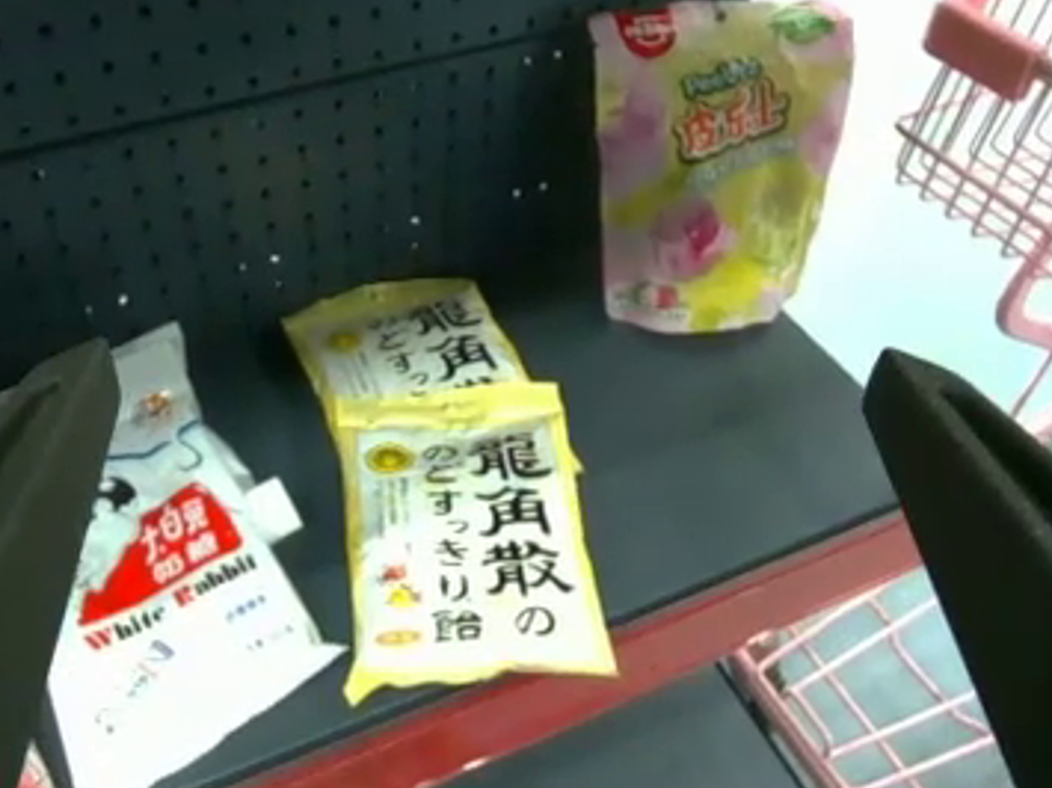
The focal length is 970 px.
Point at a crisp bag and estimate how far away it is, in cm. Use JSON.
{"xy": [727, 75], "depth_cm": 58.6}
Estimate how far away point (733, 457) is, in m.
0.588
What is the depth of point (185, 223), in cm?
58.2
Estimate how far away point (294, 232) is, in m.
0.616
